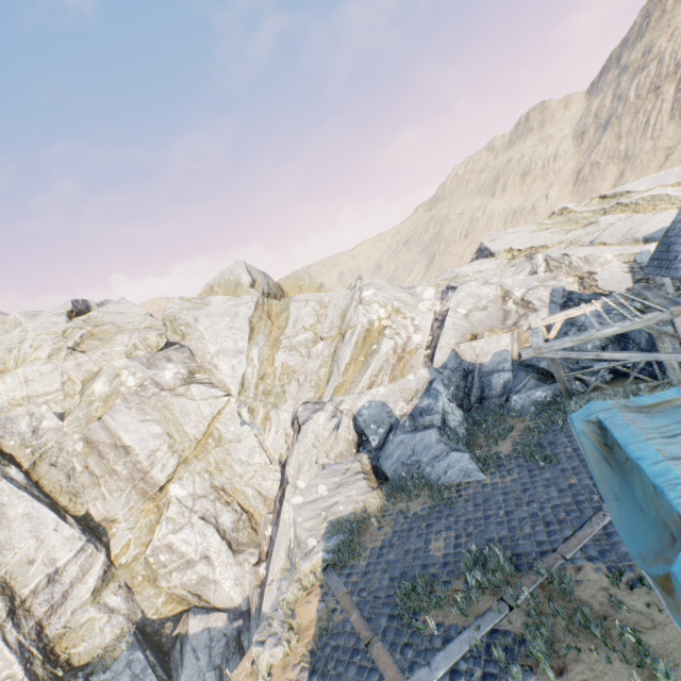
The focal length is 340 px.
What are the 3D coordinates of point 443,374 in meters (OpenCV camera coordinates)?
(4.70, 1.54, 15.60)

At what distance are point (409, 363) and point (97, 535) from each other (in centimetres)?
1836

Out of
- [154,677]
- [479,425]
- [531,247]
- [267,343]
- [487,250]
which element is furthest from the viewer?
[487,250]

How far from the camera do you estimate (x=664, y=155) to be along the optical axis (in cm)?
4678

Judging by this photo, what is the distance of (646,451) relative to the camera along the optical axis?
12.6 feet

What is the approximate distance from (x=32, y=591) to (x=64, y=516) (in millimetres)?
3059

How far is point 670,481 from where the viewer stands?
11.0ft

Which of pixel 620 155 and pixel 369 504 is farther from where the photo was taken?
pixel 620 155

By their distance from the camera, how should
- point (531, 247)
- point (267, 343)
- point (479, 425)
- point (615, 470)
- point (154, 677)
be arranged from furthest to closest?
point (531, 247) → point (267, 343) → point (154, 677) → point (479, 425) → point (615, 470)

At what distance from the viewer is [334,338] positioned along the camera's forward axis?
775 inches

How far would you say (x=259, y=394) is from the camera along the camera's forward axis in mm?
19812

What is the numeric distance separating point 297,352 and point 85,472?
43.9 feet

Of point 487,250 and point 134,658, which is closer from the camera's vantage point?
point 134,658

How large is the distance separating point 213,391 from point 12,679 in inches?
542

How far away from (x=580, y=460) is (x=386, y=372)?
8.78 m

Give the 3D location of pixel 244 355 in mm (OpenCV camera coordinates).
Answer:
(-5811, 931, 20547)

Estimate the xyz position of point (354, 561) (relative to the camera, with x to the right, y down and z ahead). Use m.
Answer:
(0.37, 5.74, 8.85)

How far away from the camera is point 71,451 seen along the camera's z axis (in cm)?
1930

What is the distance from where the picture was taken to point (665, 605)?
12.2 ft

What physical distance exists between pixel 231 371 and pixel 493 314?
47.7ft

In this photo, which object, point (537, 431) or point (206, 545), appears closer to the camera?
point (537, 431)

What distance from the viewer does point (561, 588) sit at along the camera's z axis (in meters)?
5.96

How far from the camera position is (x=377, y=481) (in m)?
12.2
